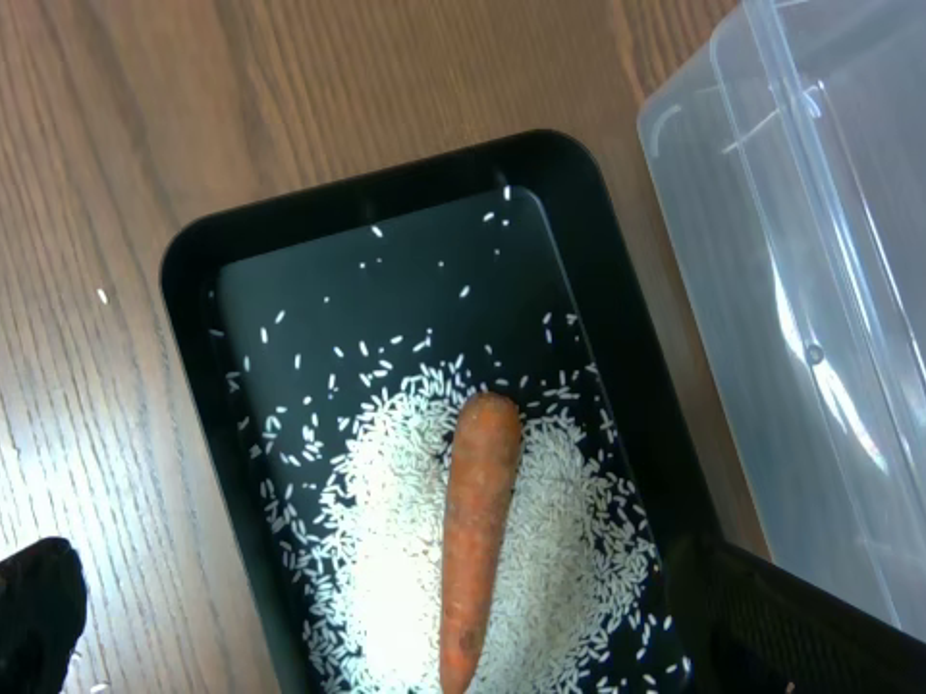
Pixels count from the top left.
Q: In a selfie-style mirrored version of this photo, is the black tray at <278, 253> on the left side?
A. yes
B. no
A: B
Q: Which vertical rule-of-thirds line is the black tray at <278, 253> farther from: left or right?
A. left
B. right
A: B
